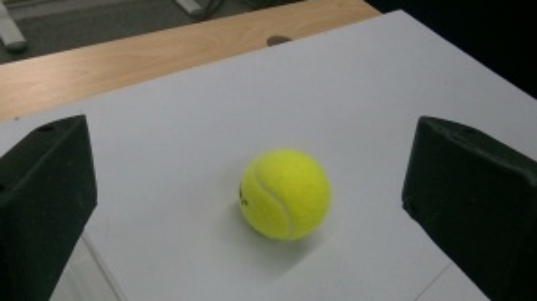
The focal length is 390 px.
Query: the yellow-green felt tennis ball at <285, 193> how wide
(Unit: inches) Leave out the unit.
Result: 2.5
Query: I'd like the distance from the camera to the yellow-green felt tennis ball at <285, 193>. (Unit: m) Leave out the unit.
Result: 0.258
